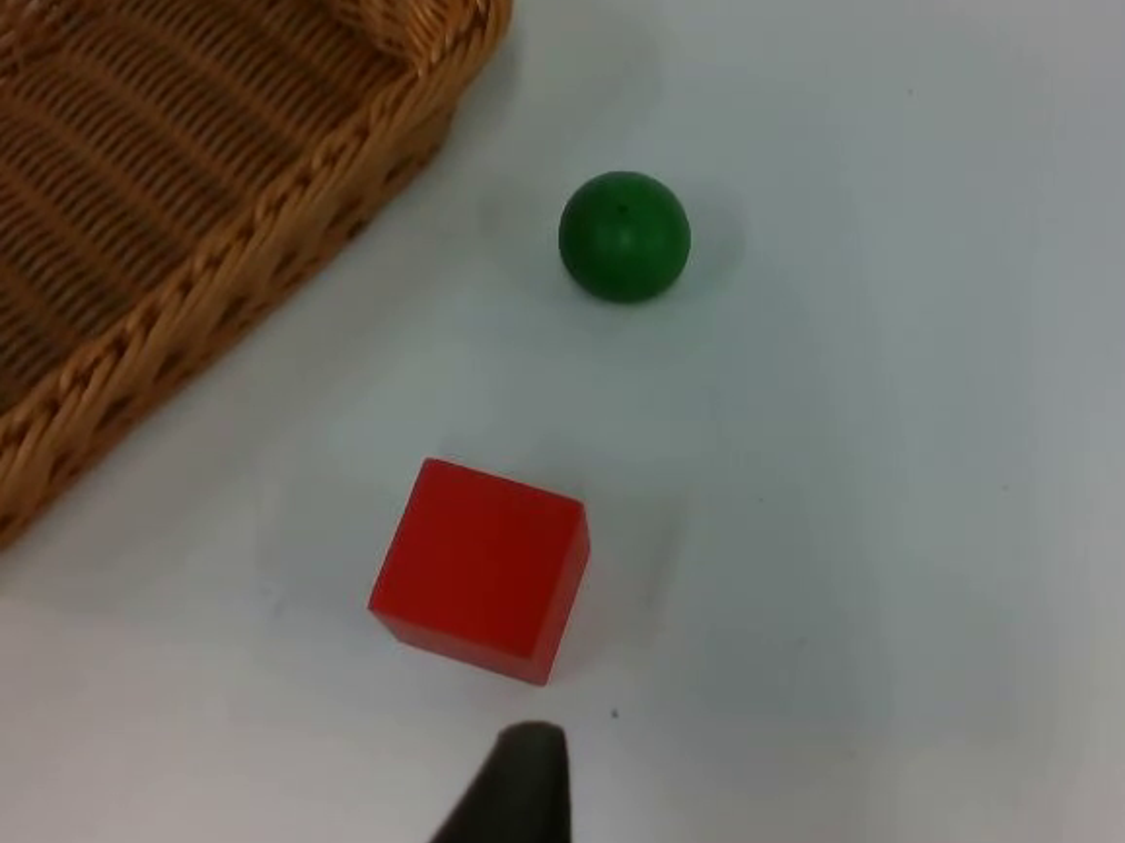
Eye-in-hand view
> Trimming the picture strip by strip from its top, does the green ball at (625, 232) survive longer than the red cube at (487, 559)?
no
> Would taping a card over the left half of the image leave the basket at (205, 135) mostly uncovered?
no
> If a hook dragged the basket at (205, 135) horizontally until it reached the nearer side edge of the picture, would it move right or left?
left
